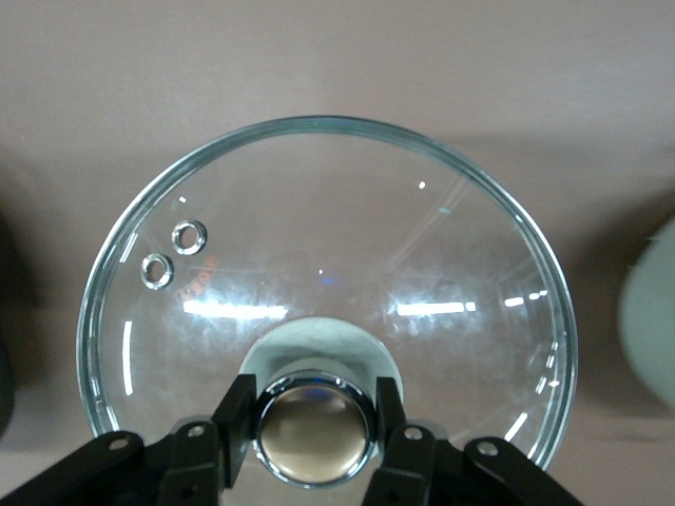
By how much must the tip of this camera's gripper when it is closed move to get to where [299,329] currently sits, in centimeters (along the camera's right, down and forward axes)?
(-0.7, -3.3, 0.2)

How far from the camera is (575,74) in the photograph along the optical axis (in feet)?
1.17

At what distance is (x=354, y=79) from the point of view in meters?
0.38

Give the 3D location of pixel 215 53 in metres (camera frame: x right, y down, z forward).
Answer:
(-0.117, -0.191, 0.379)

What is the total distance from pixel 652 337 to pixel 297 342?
0.35 m

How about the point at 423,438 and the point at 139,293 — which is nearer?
the point at 423,438

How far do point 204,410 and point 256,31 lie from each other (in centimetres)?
32.7

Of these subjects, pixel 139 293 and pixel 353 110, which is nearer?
pixel 139 293

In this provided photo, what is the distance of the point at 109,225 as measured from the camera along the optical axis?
0.44m

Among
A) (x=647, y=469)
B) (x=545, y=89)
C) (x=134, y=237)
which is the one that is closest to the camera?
(x=134, y=237)

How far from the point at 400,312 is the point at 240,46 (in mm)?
290

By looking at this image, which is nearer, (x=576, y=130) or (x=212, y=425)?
(x=212, y=425)

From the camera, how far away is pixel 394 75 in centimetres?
37.1

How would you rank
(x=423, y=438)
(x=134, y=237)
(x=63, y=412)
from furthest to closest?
(x=63, y=412) > (x=134, y=237) > (x=423, y=438)

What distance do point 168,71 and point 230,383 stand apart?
31.7cm

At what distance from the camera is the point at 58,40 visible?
1.273ft

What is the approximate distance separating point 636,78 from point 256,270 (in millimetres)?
371

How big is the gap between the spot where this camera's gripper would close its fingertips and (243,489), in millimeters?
148

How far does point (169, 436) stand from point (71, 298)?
17.28 inches

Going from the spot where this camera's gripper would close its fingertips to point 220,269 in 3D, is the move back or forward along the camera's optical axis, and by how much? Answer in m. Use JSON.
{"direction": "forward", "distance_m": 0.047}

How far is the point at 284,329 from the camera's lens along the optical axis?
6.53 inches

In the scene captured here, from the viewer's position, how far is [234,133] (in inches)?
7.60

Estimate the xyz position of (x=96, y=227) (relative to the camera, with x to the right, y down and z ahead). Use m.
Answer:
(-0.266, -0.033, 0.441)

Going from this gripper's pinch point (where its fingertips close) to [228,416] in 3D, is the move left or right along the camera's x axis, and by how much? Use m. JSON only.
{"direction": "left", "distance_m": 0.025}

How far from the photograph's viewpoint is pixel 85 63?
1.286ft

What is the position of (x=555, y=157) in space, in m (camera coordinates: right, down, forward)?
(0.200, -0.093, 0.379)

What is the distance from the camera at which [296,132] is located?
195mm
